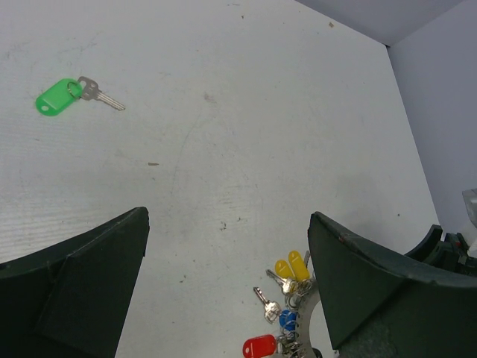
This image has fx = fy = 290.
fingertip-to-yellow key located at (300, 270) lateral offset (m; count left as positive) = -0.09
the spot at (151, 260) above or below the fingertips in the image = below
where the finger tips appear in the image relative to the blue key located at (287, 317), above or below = above
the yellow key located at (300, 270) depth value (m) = 0.41
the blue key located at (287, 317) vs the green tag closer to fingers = green tag
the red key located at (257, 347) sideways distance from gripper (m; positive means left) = -0.03
